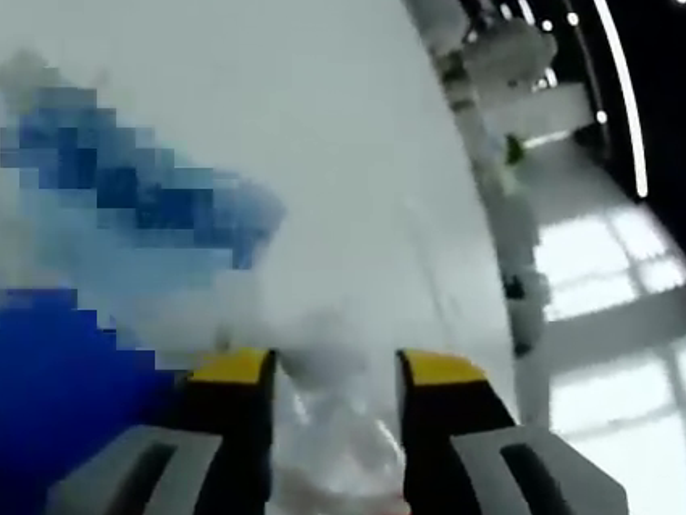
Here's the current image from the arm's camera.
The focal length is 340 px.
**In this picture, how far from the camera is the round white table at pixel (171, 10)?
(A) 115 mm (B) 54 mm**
A

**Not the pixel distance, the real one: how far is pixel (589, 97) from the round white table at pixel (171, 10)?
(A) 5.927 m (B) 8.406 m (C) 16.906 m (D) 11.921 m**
A

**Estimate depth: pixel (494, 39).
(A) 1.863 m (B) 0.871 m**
A

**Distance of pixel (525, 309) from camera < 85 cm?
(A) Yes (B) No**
B

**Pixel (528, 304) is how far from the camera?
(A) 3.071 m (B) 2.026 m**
B

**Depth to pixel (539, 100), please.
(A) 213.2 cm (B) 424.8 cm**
B

